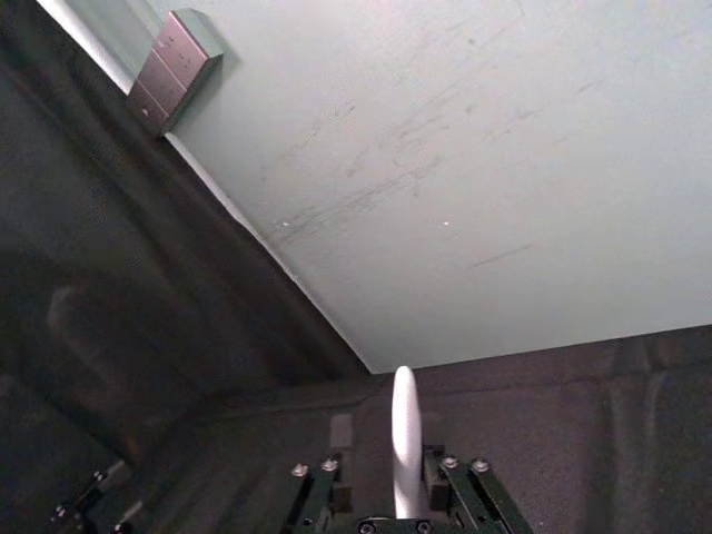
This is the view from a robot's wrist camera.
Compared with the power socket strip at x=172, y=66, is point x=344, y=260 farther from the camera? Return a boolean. True
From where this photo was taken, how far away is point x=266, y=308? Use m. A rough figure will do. About 1.00m
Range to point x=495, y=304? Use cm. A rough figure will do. About 79cm
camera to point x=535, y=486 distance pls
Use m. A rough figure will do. About 0.30m
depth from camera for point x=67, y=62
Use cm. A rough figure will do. About 85cm
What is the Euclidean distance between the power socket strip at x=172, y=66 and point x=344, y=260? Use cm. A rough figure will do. About 47cm
